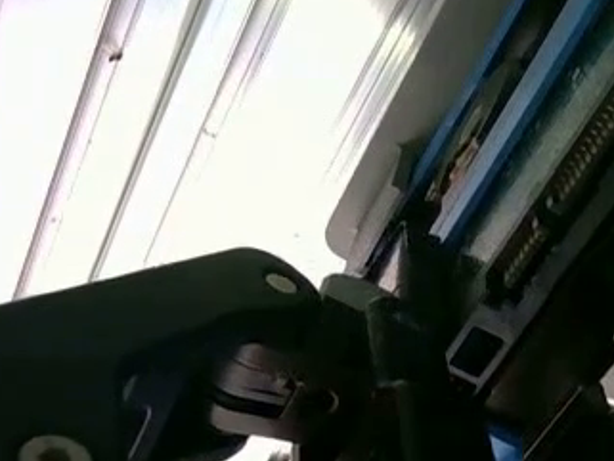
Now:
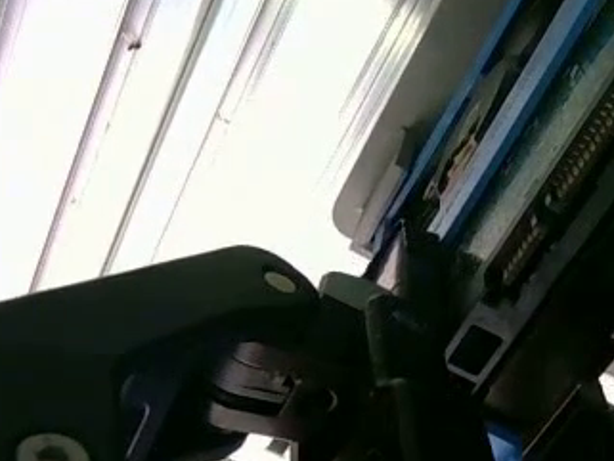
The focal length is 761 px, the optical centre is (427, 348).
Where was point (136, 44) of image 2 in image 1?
[118, 55]
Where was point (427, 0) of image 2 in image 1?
[427, 5]
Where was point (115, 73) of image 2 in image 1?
[96, 86]
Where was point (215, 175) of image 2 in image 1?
[202, 192]
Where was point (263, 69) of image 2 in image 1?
[251, 81]
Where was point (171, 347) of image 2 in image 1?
on the gripper
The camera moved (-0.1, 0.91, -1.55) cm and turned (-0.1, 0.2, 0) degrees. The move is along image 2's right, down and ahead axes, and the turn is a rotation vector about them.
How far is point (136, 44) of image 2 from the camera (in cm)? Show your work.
In image 1: (118, 55)
Lens distortion: small
Corrected for the turn = (118, 55) rotated by (0.1, -0.2, 0) degrees = (115, 53)
Disparity in x = 115 - 136 = -21 px
Pixels from centre = 115 - 427 = -312 px
Depth = (focal length · move right - pixels from centre · move ahead) / disparity = (761 · (-0.1) - (-312) · (-1.55)) / (-21) = (-76.1 - 483.6) / (-21) = -559.7 / (-21) = 26.7 cm
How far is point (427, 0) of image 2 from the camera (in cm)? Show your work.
In image 1: (427, 5)
Lens distortion: small
Corrected for the turn = (427, 5) rotated by (0.1, -0.2, 0) degrees = (424, 3)
Disparity in x = 424 - 427 = -3 px, too small to triangulate
Depth by eye ≈ 25.1 cm
